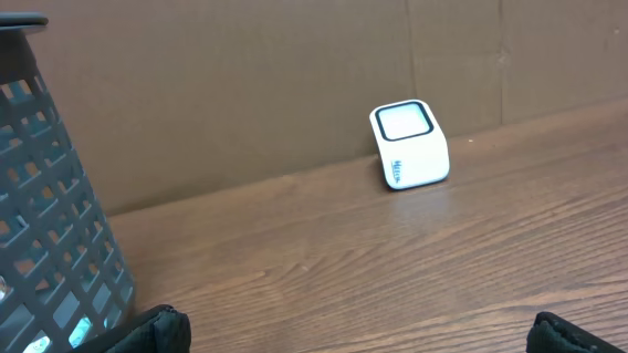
<question>Check whether the grey basket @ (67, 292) sits less than 40 centimetres away from the jaw tips.</question>
<answer>yes</answer>
